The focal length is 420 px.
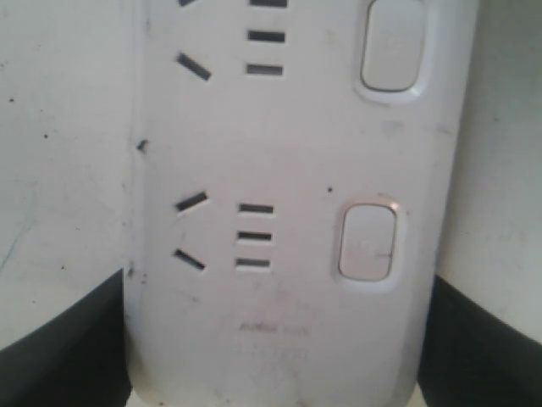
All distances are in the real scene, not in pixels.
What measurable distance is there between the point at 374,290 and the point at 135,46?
0.225 ft

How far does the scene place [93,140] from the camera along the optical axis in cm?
11.5

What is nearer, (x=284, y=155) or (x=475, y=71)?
(x=284, y=155)

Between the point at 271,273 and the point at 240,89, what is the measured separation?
38mm

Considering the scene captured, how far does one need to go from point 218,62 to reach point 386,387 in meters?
0.079

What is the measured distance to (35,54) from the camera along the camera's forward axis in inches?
4.33

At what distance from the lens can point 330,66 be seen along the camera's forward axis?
7.9 cm

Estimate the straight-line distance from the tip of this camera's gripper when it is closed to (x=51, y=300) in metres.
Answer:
0.068

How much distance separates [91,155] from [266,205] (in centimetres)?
5.9

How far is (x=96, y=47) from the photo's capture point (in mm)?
109

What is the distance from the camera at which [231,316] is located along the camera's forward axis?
0.298 ft

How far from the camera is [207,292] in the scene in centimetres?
9.0

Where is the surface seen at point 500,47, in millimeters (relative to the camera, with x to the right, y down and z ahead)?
(57, -34, 105)

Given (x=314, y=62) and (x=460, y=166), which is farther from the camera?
(x=460, y=166)

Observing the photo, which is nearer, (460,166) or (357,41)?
(357,41)

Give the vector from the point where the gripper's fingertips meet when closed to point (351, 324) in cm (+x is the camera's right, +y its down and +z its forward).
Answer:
(1.6, -0.2, -2.9)

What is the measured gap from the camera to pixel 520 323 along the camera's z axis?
120mm

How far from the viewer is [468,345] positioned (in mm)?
83

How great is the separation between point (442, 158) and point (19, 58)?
0.107 metres

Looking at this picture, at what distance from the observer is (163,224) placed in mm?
86

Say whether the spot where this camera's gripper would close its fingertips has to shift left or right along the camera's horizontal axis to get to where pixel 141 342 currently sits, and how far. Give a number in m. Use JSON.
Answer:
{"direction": "left", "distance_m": 0.031}

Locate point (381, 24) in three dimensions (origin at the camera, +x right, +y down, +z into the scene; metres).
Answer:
(0.020, -0.029, 0.077)

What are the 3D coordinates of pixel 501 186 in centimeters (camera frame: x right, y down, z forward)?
(6.2, 0.1, 11.2)
